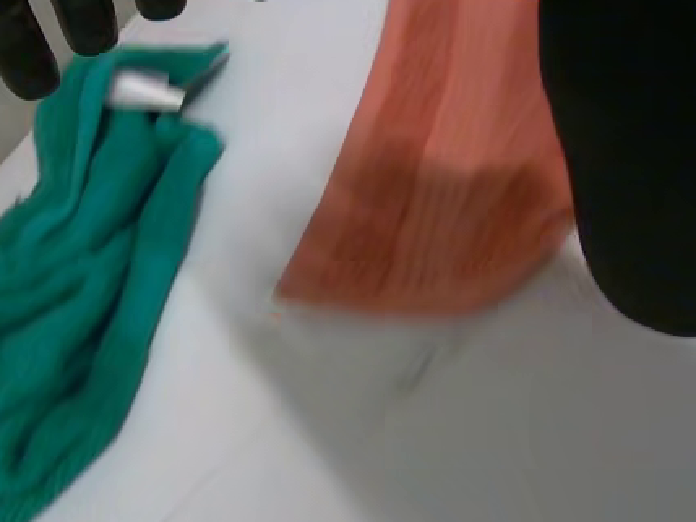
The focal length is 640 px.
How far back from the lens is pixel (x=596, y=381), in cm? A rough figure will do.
The camera is 16 centimetres from pixel (x=596, y=381).
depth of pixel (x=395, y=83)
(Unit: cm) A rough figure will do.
I'd say 26 centimetres.
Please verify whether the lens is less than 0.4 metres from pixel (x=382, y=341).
Yes.
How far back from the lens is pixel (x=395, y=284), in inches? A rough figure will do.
I'd estimate 8 inches.
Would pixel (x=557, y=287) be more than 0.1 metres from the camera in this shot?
Yes.
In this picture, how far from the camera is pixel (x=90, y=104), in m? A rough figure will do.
Depth: 0.33 metres.
